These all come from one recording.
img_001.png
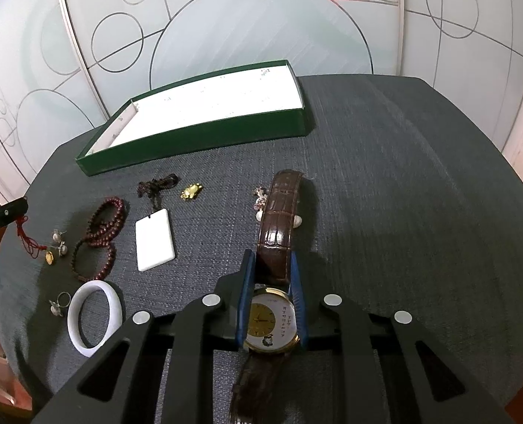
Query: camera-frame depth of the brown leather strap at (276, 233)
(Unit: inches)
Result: 4.9 in.
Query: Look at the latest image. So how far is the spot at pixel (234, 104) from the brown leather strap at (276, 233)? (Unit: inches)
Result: 10.5 in.
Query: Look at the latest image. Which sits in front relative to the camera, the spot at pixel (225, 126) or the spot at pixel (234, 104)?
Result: The spot at pixel (225, 126).
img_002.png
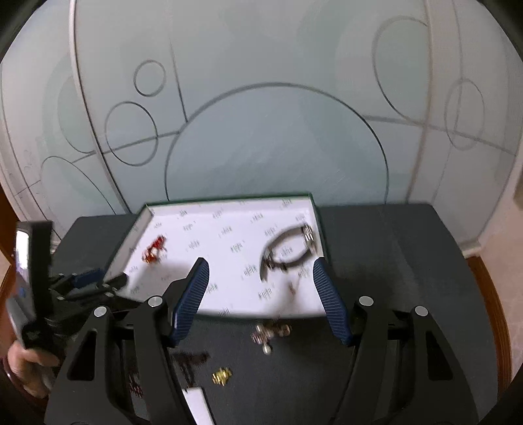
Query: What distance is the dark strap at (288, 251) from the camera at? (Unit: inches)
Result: 11.3 in.
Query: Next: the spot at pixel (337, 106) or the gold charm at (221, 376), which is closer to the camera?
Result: The gold charm at (221, 376).
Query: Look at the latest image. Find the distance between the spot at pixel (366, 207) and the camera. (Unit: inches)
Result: 13.6 in.
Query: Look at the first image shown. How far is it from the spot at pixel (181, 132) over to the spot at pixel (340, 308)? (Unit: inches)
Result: 9.1 in.
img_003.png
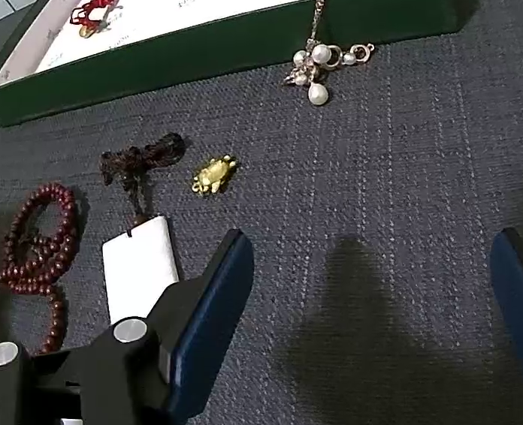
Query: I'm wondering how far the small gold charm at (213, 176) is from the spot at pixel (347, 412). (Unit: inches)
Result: 4.4 in.
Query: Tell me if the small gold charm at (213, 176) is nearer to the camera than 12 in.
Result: Yes.
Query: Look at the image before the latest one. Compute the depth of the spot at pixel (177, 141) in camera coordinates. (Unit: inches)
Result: 13.6 in.
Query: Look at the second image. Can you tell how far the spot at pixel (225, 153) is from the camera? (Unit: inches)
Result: 14.2 in.
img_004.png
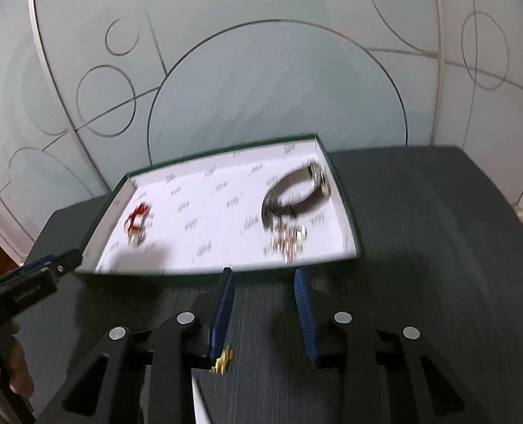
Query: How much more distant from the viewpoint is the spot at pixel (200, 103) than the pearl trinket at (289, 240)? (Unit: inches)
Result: 4.4 in.
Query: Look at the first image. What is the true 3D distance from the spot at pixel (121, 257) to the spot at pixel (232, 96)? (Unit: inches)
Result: 11.5 in.
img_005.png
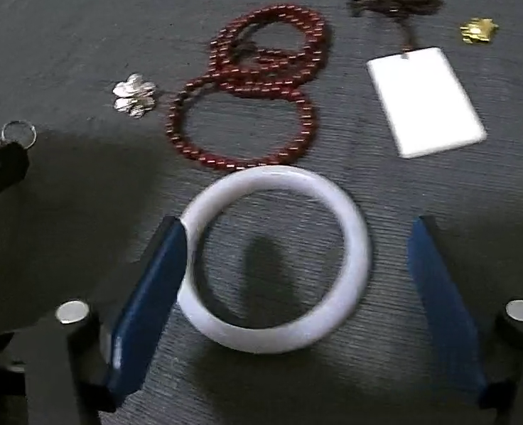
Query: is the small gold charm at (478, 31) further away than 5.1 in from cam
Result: Yes.
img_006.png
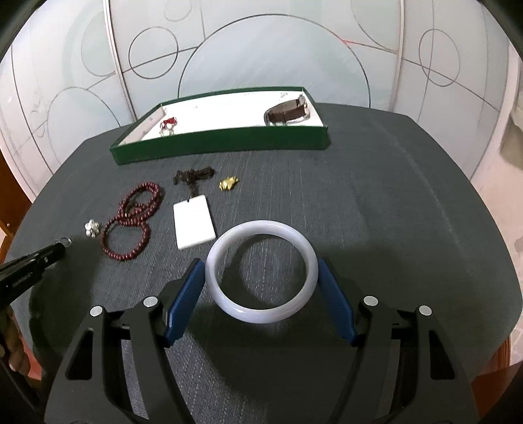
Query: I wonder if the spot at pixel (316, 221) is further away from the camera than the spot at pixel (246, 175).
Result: No.
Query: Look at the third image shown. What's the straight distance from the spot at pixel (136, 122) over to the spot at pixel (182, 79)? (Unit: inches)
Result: 1.4 in.
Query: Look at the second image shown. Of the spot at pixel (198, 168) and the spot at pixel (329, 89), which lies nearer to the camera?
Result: The spot at pixel (329, 89).
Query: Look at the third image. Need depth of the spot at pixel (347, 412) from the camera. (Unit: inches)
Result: 5.4 in.
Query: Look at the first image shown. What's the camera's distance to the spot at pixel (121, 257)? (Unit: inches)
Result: 7.0 in.
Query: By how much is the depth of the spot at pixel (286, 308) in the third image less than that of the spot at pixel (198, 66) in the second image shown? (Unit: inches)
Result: 3.7 in.
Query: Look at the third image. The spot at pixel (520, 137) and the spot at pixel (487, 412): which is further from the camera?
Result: The spot at pixel (520, 137).
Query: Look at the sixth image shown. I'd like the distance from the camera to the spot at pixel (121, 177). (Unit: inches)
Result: 9.6 in.
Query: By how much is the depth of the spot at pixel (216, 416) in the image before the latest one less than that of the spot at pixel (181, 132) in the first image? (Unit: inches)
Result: 3.9 in.
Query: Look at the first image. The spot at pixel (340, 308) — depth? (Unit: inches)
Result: 2.8 in.
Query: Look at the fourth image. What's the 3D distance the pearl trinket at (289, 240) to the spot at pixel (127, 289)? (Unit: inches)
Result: 7.5 in.
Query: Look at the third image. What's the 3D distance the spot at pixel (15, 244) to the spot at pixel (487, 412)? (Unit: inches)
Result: 9.3 in.
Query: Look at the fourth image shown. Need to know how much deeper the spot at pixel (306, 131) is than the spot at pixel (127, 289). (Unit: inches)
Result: 5.9 in.
